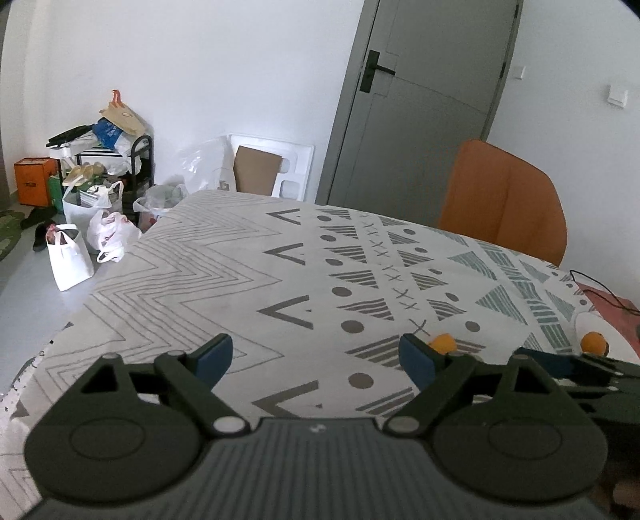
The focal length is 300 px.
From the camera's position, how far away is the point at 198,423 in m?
0.061

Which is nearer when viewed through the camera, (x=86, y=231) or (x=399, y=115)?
(x=86, y=231)

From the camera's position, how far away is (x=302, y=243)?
328 millimetres

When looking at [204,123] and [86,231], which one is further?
[204,123]

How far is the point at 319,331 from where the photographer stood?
226 mm

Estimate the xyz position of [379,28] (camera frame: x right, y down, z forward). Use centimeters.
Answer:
(30.8, -119.1, 110.4)

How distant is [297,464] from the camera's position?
0.156 ft

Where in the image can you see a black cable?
(624,308)

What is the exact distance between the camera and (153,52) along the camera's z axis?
1103mm

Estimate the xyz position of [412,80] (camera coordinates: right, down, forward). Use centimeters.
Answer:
(49.2, -97.2, 127.0)

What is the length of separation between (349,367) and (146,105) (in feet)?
5.763

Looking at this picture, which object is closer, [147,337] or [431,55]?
[147,337]

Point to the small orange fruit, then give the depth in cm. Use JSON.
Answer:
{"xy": [442, 343], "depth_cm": 22.4}

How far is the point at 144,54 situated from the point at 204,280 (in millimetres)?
1683

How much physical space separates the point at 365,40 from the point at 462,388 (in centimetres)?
159.3

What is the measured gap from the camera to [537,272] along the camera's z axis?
1.373 ft

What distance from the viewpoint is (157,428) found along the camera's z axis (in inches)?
2.06

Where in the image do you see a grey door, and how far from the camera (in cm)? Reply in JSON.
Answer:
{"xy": [424, 104], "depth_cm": 134.6}

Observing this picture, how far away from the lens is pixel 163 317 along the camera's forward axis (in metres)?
0.202

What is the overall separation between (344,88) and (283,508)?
1.582 meters
